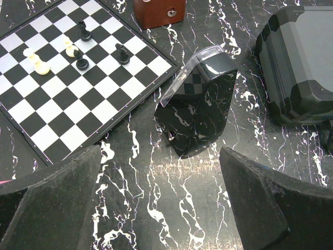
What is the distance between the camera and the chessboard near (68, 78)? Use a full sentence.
In this image, the depth of the chessboard near (68, 78) is roughly 39.2 centimeters.
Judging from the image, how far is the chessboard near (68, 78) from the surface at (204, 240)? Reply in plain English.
Straight-line distance, the chessboard near (68, 78) to the surface at (204, 240): 38.2 centimeters.
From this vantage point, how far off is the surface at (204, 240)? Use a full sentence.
The camera is separated from the surface at (204, 240) by 33.3 centimeters.
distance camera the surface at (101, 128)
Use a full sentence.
The z-distance from the camera to the surface at (101, 128) is 36.5 centimeters.
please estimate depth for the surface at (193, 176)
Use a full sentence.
The range from the camera to the surface at (193, 176) is 36.5 centimeters.
